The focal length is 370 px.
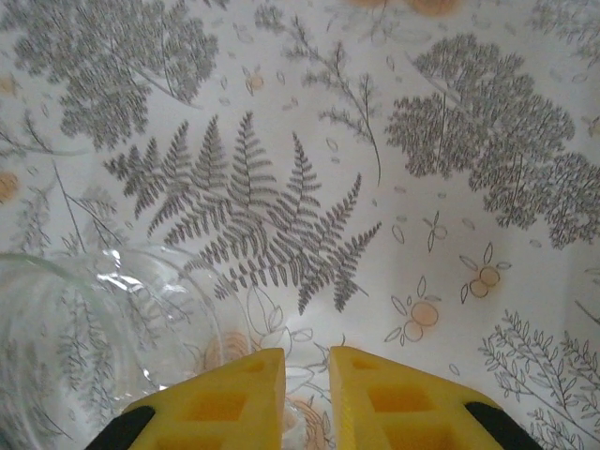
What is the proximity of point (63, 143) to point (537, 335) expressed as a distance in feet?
0.907

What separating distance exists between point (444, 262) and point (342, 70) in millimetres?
121

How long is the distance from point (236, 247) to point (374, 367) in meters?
0.127

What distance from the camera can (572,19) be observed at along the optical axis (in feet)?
0.667

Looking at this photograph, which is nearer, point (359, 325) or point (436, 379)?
point (436, 379)

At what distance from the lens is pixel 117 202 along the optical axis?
0.671 ft

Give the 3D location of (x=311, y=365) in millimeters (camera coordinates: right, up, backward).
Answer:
(4, -68, -178)

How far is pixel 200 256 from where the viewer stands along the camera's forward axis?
19.4cm

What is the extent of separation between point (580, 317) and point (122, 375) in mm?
227

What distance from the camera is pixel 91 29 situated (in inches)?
9.07

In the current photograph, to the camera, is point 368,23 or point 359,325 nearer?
point 359,325

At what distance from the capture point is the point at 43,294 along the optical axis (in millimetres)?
197

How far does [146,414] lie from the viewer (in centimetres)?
6.1

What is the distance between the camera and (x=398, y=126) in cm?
19.9

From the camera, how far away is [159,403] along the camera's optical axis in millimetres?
64

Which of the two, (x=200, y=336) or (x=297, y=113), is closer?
(x=200, y=336)

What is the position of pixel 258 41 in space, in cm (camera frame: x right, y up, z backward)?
(-2.7, 11.0, -21.8)
